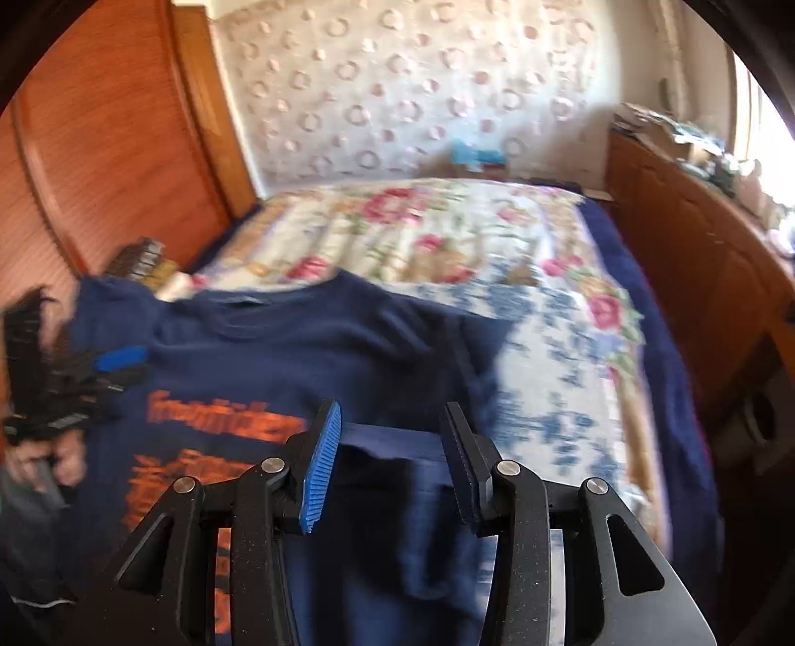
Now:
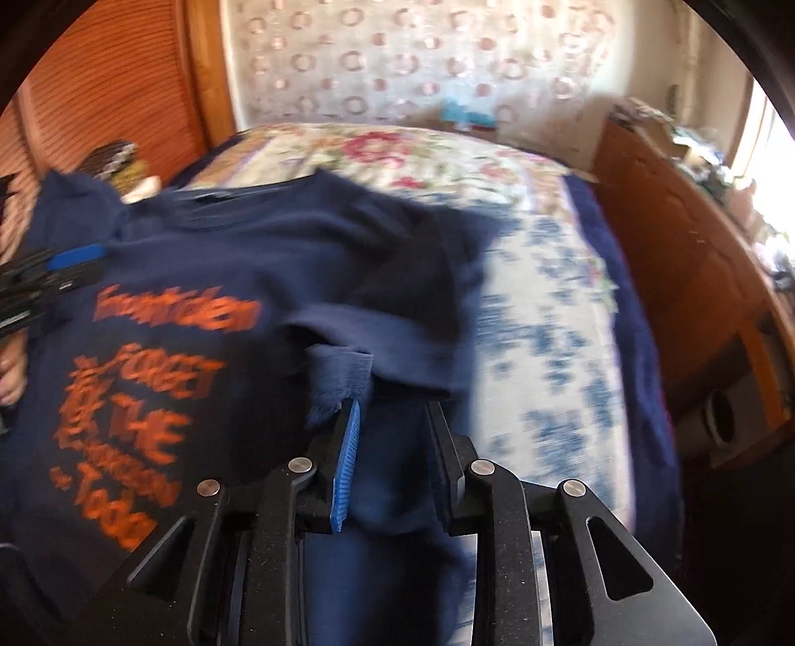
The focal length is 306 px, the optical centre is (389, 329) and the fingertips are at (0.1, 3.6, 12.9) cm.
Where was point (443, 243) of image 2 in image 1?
[457, 360]
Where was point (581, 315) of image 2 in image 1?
[590, 396]
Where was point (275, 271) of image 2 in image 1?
[316, 388]
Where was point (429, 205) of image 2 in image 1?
[444, 307]
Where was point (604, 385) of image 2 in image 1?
[612, 459]
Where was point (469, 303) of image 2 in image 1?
[484, 415]
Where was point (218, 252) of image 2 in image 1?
[260, 364]
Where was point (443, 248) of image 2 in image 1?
[458, 365]
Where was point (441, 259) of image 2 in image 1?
[458, 375]
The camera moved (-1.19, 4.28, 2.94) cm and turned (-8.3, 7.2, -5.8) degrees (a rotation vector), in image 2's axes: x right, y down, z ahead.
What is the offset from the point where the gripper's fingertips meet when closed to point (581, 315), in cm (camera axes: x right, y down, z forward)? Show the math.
Match in image 1: (590, 396)
Lens distortion: too large to triangulate
Depth by eye: about 18.4 cm
Right of the camera: about 13.4 cm
Down from the camera: about -0.9 cm
Offset = (right, down, depth) - fingertips = (13.4, -0.9, 18.4) - (0.1, 3.6, 12.9) = (13.3, -4.5, 5.5) cm
Between the fingers? no
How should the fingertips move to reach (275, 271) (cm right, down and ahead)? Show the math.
Match in image 1: (316, 388)
Lens distortion: too large to triangulate
Depth by eye: about 19.0 cm
Right of the camera: about -7.6 cm
Down from the camera: about -3.8 cm
Offset = (right, down, depth) - fingertips = (-7.6, -3.8, 19.0) - (0.1, 3.6, 12.9) = (-7.7, -7.4, 6.1) cm
Between the fingers? no
